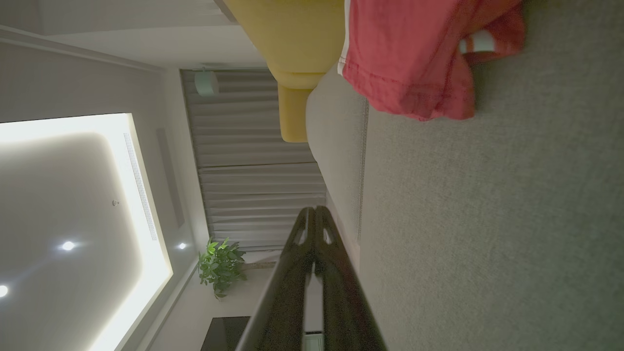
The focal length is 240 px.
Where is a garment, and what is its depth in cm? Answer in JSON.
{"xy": [417, 39], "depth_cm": 13.2}
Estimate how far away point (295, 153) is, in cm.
381.7
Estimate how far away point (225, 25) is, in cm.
155.2
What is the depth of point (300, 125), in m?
2.816
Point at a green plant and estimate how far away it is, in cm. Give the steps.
Position in the image: (222, 260)
Edges: (220, 244), (224, 296)
Size in pixels = √((224 - 220)² + (296 - 244)²) = 52 px
True size ≈ 75.0 cm
Distance from the camera = focal length × true size / size in pixels = 240 × 75.0 / 52 = 346.2 cm
